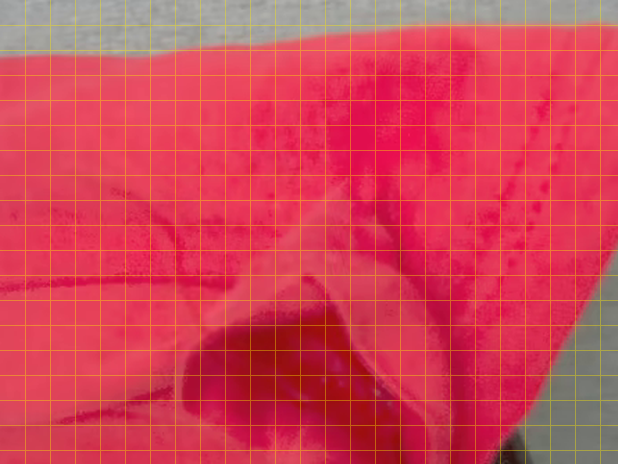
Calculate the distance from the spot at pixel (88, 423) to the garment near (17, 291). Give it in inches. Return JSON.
{"value_in": 1.4}
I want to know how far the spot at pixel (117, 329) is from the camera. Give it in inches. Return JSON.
{"value_in": 6.2}
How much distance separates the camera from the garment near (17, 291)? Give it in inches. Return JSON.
{"value_in": 6.7}
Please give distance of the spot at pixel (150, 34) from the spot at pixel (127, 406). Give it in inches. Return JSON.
{"value_in": 3.6}
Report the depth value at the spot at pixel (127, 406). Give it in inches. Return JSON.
{"value_in": 6.1}
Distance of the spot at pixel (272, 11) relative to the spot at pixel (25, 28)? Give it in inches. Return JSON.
{"value_in": 2.6}
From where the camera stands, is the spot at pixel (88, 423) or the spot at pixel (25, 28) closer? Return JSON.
{"value": "spot at pixel (88, 423)"}
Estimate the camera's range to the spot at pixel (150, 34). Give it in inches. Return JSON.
{"value_in": 7.2}
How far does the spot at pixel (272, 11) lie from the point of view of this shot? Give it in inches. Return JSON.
{"value_in": 6.9}
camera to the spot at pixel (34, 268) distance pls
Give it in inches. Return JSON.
{"value_in": 6.7}
